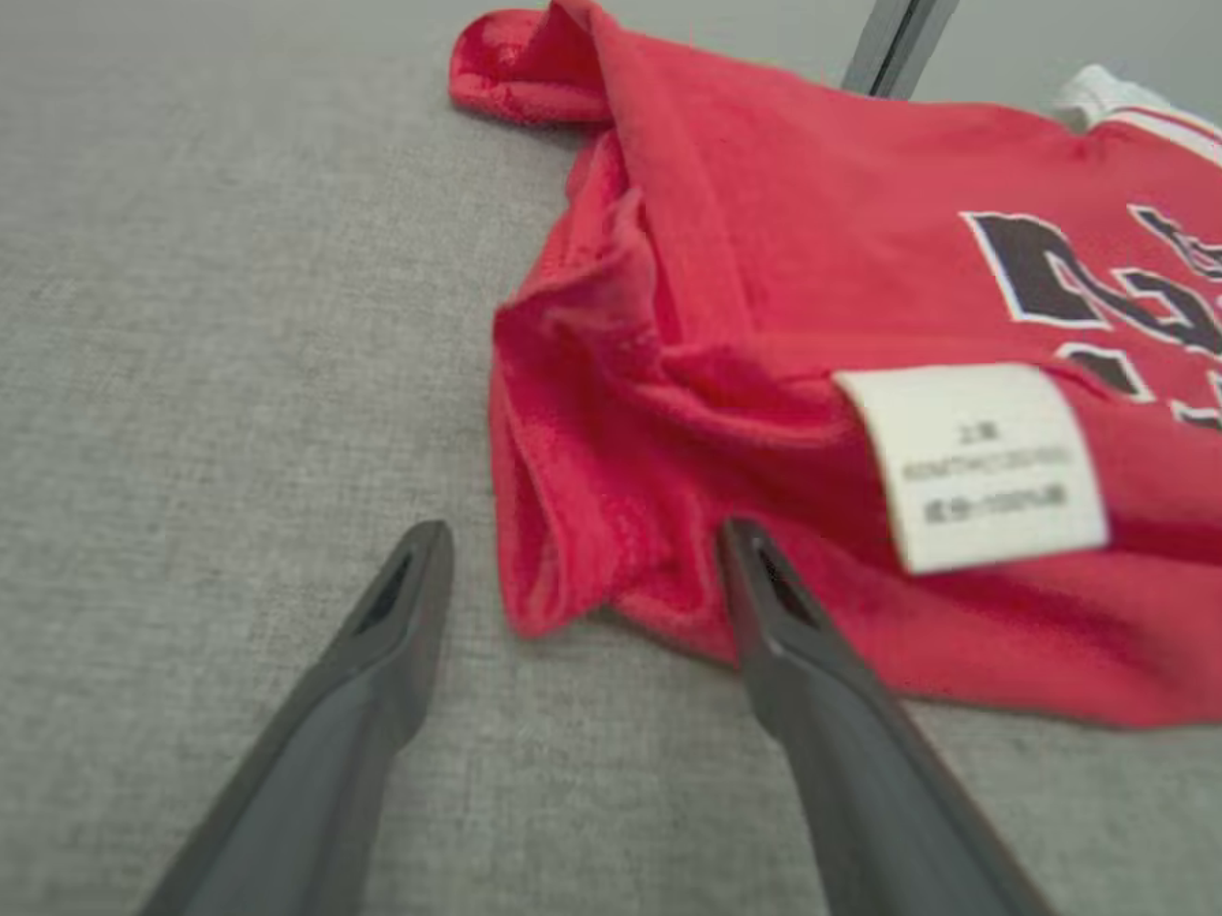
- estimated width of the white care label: 1.0 inches
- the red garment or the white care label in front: the white care label
